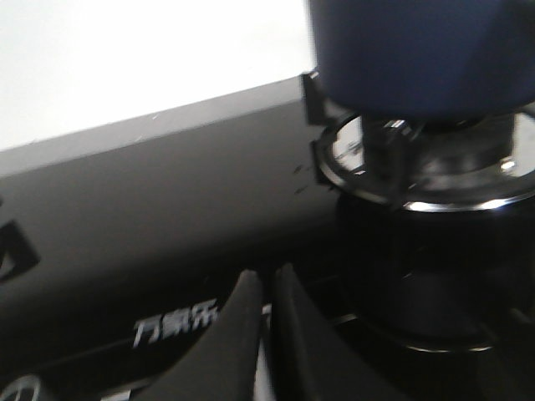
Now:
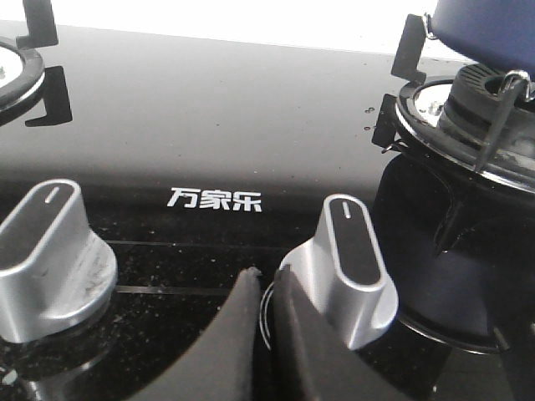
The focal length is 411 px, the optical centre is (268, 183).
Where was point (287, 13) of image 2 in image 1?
[210, 85]
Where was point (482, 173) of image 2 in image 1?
[406, 206]
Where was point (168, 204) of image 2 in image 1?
[133, 346]
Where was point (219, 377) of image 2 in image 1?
on the gripper
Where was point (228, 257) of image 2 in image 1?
hidden
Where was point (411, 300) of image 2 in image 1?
hidden
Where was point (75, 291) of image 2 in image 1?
out of view
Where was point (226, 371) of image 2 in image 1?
on the gripper
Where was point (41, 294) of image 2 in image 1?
out of view
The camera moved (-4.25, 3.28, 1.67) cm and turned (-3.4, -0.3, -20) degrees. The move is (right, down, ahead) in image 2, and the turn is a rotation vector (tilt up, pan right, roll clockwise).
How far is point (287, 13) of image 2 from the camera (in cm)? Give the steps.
Match in image 1: (210, 85)
Lens distortion: small
With the camera's turn undone = (210, 85) rotated by (3.4, 0.3, 20) degrees = (253, 45)
Disparity in x = 253 − 287 = -34 px
Pixels from centre = 253 − 268 = -15 px
Depth = (focal length × move right − pixels from centre × move ahead) / disparity = (411 × (-4.25) − (-15) × 1.67) / (-34) = (-1746.75 − (-25.05)) / (-34) = -1721.7 / (-34) = 50.6 cm
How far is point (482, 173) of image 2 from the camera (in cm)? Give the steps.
Match in image 1: (406, 206)
Lens distortion: small
With the camera's turn undone = (406, 206) rotated by (3.4, 0.3, 20) degrees = (396, 228)
Disparity in x = 396 − 482 = -86 px
Pixels from centre = 396 − 268 = 128 px
Depth = (focal length × move right − pixels from centre × move ahead) / disparity = (411 × (-4.25) − 128 × 1.67) / (-86) = (-1746.75 − 213.76) / (-86) = -1960.51 / (-86) = 22.8 cm
